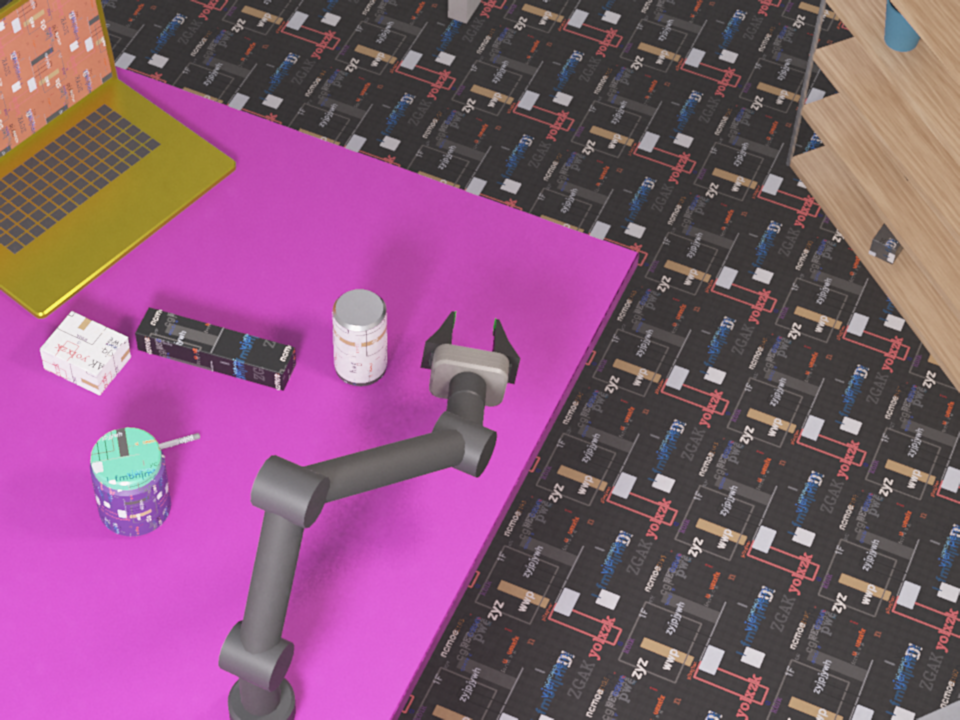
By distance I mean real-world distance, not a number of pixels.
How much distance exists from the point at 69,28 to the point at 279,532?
3.176ft

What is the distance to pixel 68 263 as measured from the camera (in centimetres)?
278.1

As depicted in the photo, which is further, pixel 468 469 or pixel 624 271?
pixel 624 271

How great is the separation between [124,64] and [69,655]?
1.67 metres

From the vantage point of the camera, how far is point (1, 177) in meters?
2.87

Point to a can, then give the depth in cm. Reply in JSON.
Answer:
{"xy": [360, 337], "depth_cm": 260.5}

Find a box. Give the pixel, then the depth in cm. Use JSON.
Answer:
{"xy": [85, 353], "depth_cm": 265.5}

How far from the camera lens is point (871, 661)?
10.389 ft

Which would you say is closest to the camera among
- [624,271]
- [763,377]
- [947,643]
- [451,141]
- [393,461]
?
[393,461]

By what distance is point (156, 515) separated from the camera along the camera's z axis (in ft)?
8.29

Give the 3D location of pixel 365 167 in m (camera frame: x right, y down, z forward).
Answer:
(-0.156, -0.262, 2.914)

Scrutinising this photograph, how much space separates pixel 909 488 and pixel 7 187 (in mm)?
1463

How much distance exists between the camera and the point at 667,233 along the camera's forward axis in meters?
3.66

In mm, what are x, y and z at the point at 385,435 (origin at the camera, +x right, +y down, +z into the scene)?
(-117, 94, 2647)

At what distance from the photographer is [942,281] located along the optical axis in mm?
3420

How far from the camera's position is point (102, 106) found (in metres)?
2.95

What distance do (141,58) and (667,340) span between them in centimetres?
111.2

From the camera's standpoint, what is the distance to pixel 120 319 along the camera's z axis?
274.3 cm

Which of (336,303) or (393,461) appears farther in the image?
(336,303)
